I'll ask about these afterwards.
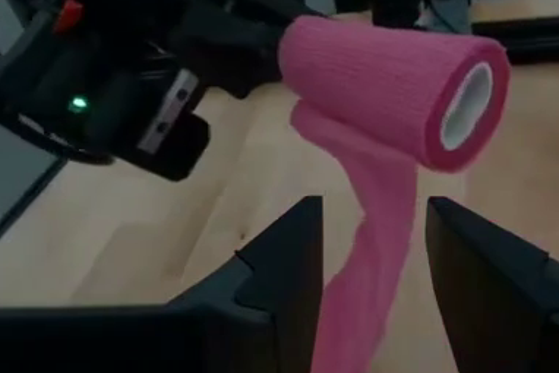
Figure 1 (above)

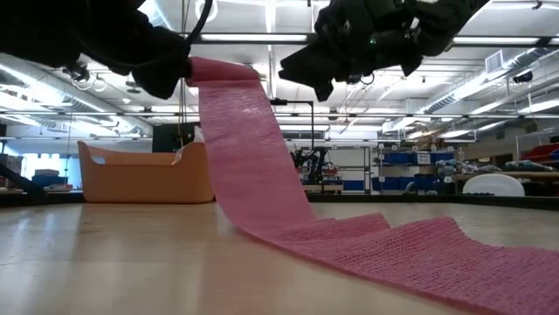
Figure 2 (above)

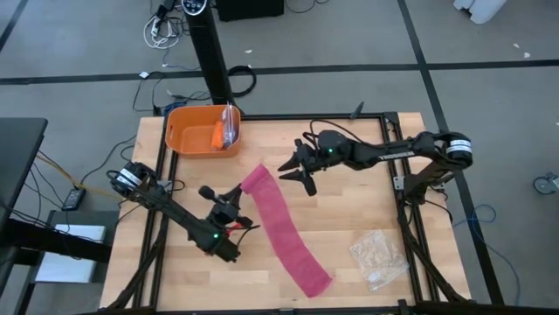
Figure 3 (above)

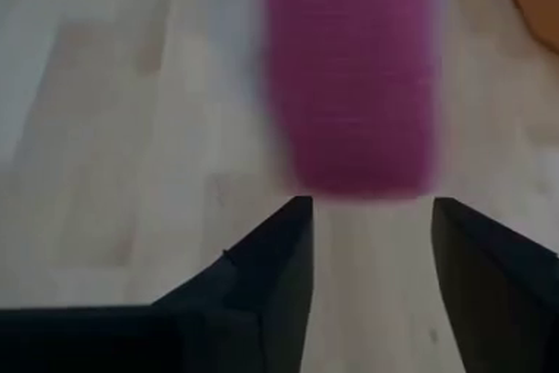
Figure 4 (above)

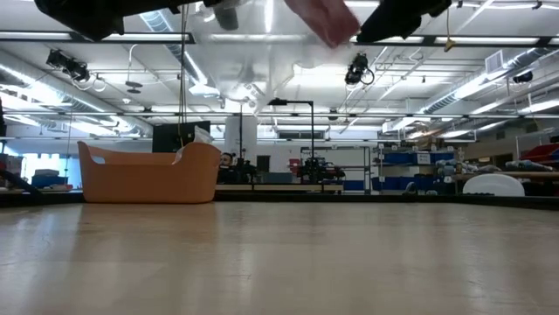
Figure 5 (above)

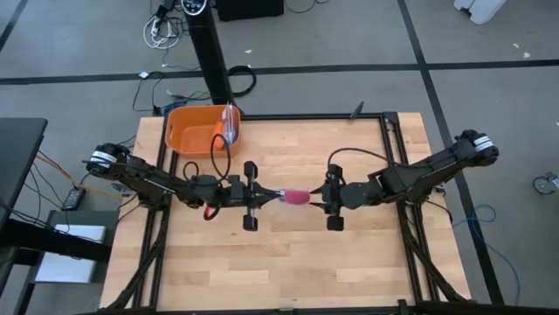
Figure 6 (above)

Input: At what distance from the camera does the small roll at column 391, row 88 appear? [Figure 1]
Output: Roughly 14.3 centimeters.
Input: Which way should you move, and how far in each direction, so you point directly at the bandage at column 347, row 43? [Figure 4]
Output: Left: 0.7 centimeters; up: 3.9 centimeters.
